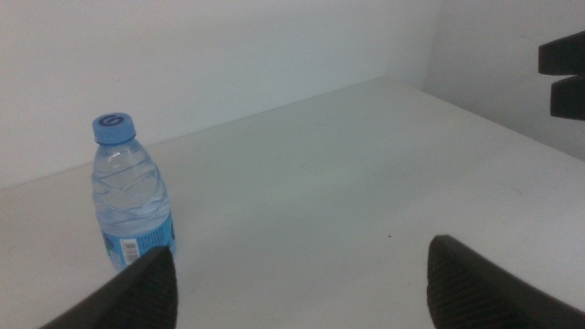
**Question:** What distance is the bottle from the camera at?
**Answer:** 14.2 inches

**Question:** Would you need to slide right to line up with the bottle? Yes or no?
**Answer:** no

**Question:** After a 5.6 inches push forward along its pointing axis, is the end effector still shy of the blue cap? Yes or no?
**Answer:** yes

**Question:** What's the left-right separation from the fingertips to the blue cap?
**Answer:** left 6.1 inches

